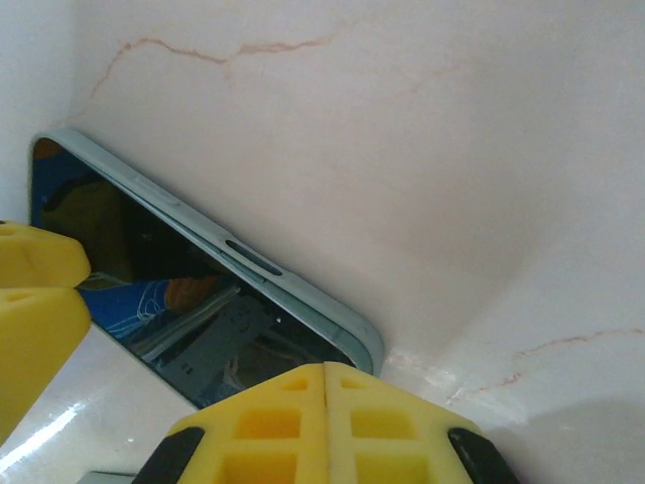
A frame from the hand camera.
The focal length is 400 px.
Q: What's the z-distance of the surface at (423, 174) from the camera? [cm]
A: Around 10.5 cm
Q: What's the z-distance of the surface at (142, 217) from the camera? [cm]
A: Around 14.0 cm
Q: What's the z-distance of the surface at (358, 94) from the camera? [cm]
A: Around 10.5 cm
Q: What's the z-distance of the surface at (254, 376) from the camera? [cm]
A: Around 13.9 cm
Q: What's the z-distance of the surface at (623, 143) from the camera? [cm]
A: Around 8.6 cm
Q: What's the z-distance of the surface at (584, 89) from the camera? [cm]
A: Around 8.6 cm
